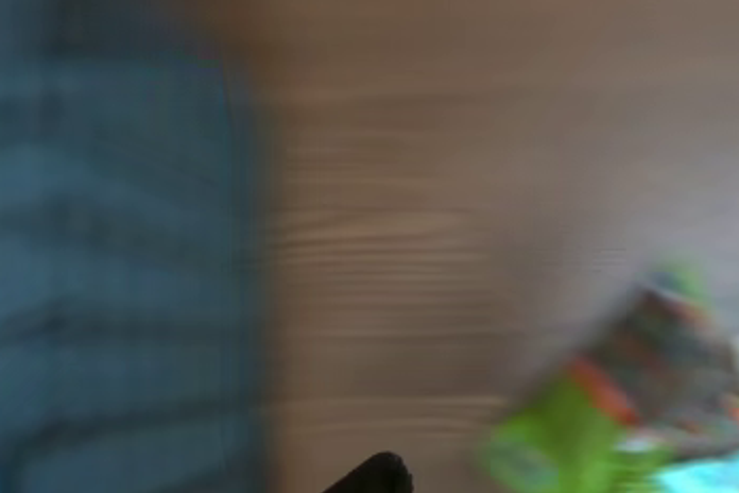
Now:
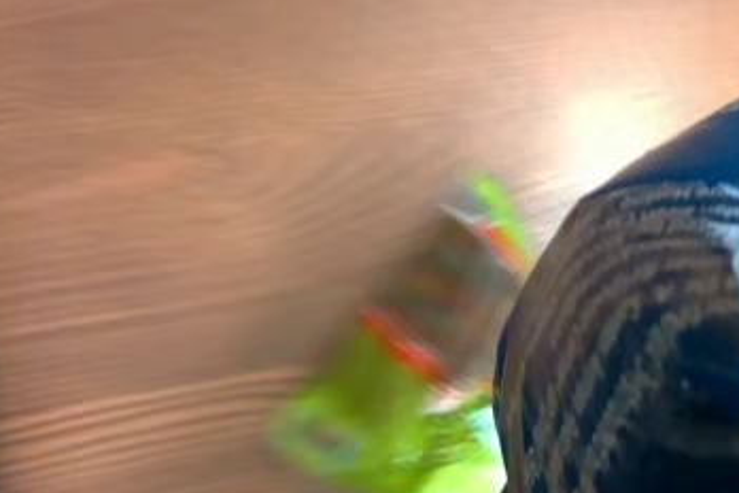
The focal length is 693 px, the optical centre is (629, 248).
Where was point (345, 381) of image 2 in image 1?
[546, 416]
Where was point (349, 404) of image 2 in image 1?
[548, 436]
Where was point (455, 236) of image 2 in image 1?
[653, 309]
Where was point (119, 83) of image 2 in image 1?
[414, 152]
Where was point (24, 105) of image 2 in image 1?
[345, 160]
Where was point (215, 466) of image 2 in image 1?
[425, 471]
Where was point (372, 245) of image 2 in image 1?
[581, 306]
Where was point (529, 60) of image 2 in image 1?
[731, 171]
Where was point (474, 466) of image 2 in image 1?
out of view
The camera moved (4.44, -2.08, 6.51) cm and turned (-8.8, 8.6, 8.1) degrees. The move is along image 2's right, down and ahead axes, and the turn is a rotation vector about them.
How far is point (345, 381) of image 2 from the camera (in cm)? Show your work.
In image 1: (546, 416)
Lens distortion: small
Corrected for the turn = (546, 416) rotated by (8.8, -8.6, -8.1) degrees = (459, 327)
Shift in x = 459 - 345 = 114 px
Pixels from centre = 459 - 629 = -170 px
Depth = (focal length * move right - pixels from centre * move ahead) / shift = (693 * 4.44 - (-170) * 6.51) / 114 = (3076.92 - (-1106.7)) / 114 = 4183.62 / 114 = 36.7 cm
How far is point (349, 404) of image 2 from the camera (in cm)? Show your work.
In image 1: (548, 436)
Lens distortion: small
Corrected for the turn = (548, 436) rotated by (8.8, -8.6, -8.1) degrees = (464, 346)
Shift in x = 464 - 349 = 115 px
Pixels from centre = 464 - 629 = -165 px
Depth = (focal length * move right - pixels from centre * move ahead) / shift = (693 * 4.44 - (-165) * 6.51) / 115 = (3076.92 - (-1074.15)) / 115 = 4151.07 / 115 = 36.1 cm
